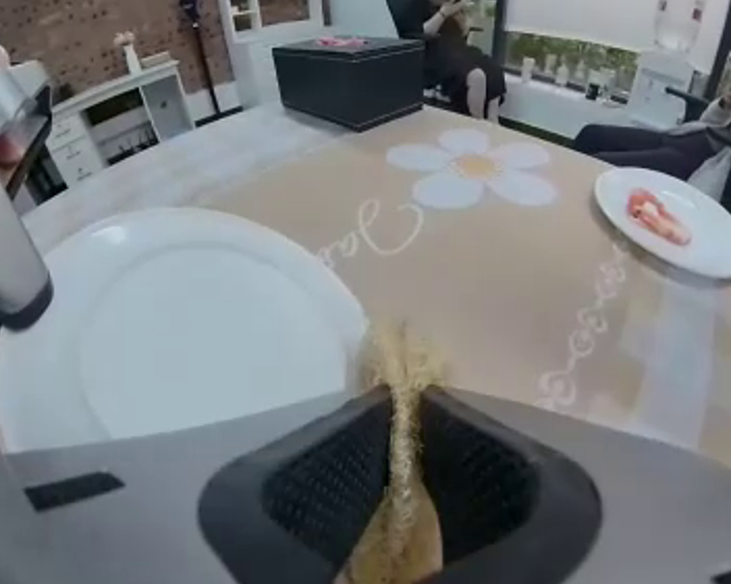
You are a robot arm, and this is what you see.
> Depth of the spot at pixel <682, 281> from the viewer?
16 cm.
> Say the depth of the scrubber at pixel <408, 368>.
The camera is 12 cm from the scrubber at pixel <408, 368>.
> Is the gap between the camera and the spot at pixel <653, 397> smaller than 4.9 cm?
no
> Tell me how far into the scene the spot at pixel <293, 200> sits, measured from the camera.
Around 27 cm.
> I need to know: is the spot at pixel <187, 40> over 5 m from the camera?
no
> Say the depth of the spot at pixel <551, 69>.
Close to 173 cm.
